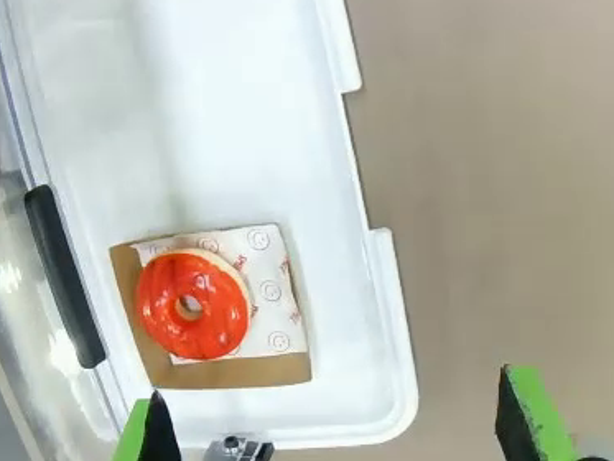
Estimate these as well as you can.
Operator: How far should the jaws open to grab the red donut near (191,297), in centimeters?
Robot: 8.5cm
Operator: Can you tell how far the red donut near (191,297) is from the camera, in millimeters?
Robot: 426mm
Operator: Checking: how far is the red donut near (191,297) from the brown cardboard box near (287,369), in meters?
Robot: 0.095m
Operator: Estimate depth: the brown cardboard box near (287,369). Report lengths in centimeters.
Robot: 45.1cm
